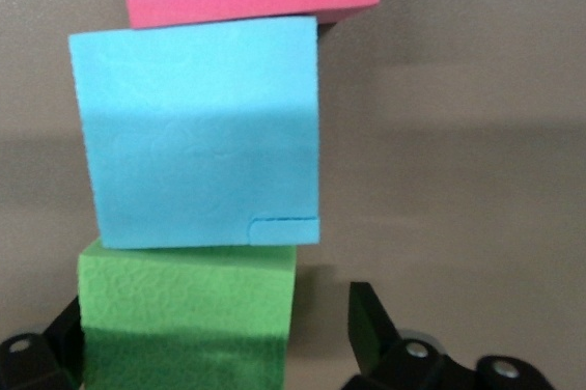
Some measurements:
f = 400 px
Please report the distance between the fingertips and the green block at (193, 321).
5.3 centimeters.

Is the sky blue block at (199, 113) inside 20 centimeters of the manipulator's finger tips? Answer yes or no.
yes

